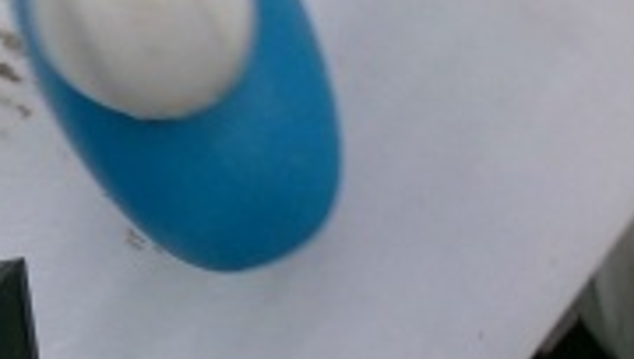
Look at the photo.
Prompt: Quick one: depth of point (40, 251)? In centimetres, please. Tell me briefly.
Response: In this image, the depth of point (40, 251) is roughly 30.4 centimetres.

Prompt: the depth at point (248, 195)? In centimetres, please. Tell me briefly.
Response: Seen from the camera, point (248, 195) lies at a depth of 14.5 centimetres.

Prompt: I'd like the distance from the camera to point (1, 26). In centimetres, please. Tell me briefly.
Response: Measured from the camera, point (1, 26) is 30.3 centimetres away.

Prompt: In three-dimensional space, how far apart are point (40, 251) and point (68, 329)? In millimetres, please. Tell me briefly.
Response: Point (40, 251) and point (68, 329) are 33 millimetres apart.

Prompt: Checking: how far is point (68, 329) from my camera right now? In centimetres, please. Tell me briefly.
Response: From the lens, point (68, 329) is about 30.5 centimetres away.

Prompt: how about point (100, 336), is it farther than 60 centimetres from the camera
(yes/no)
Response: no

